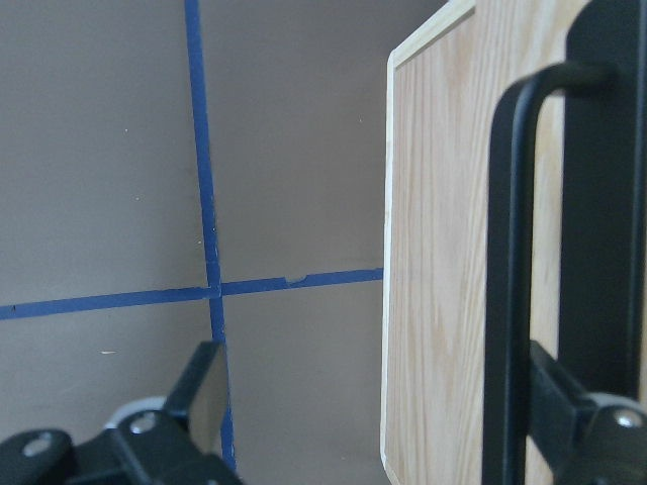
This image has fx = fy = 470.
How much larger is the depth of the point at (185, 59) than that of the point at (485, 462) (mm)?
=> 191
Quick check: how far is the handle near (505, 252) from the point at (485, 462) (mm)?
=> 65
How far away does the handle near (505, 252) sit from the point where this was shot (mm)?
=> 130
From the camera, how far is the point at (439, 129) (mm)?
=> 275
